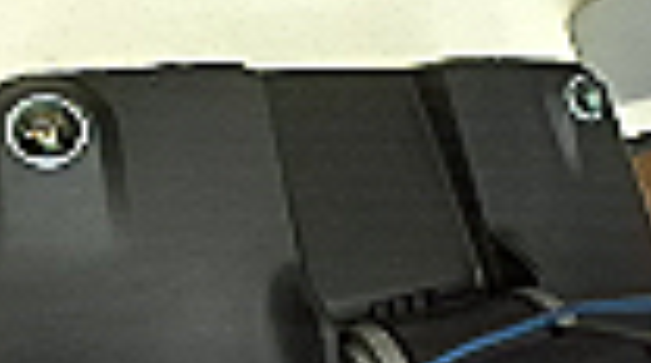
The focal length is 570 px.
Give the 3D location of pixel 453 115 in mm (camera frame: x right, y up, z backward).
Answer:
(130, 67, -567)

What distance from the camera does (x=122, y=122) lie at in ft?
1.510

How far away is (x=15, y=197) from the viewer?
0.422 metres

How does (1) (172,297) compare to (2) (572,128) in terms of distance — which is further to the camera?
(2) (572,128)

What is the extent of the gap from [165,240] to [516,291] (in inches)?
11.10

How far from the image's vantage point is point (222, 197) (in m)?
0.468

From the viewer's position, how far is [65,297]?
0.419 meters

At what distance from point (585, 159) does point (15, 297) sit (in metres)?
0.548

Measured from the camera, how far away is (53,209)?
1.407 ft

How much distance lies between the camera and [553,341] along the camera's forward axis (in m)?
0.383

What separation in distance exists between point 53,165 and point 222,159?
12.3 cm

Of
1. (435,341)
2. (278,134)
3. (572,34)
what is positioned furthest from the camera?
(572,34)

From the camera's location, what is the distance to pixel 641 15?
0.828m

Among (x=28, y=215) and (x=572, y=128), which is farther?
(x=572, y=128)

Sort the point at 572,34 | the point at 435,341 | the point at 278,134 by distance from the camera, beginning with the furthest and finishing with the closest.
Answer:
the point at 572,34
the point at 278,134
the point at 435,341

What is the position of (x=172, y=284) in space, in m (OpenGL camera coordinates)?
(-0.115, -0.078, -0.440)

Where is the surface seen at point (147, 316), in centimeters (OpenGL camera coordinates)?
(-13.1, -9.9, -43.0)

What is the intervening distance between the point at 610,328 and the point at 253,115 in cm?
32.0

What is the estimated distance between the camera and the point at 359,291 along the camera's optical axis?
0.501 m

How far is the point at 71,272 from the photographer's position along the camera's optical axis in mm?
424

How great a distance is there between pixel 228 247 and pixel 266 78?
0.185 meters

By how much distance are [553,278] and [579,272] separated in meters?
0.035
